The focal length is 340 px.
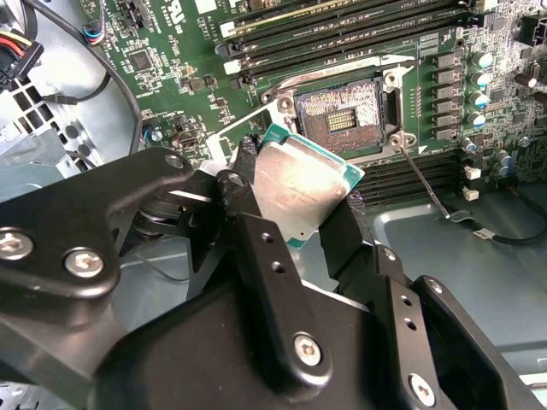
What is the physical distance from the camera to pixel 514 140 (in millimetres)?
247

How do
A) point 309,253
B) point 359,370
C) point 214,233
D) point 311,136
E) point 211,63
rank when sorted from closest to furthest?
point 359,370
point 214,233
point 211,63
point 311,136
point 309,253

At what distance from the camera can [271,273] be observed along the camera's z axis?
0.255ft

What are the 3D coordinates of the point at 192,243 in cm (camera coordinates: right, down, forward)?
(-2.7, 1.4, 11.4)

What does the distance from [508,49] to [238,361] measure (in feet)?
0.82

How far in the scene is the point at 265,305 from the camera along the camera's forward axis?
69mm

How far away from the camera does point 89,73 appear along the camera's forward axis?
23.3 centimetres

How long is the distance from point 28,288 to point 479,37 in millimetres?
256

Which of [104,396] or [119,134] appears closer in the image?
[104,396]

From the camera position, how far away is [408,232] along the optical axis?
0.886 feet

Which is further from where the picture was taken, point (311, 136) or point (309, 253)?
point (309, 253)

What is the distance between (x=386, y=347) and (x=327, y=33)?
0.616 feet

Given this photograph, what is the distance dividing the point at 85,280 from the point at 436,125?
242mm

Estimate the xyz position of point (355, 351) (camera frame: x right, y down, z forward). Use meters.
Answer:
(0.019, 0.034, 0.078)

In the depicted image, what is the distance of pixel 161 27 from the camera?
0.683ft

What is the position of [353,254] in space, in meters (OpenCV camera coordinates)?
(0.030, 0.019, 0.124)

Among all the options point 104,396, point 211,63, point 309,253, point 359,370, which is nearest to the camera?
point 104,396

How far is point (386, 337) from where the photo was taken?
0.08 meters

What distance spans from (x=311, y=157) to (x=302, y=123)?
4.35 inches

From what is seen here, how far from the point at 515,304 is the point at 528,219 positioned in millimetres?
76

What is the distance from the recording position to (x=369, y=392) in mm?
70

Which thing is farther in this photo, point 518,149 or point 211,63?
point 518,149

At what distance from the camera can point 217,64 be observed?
0.22 m
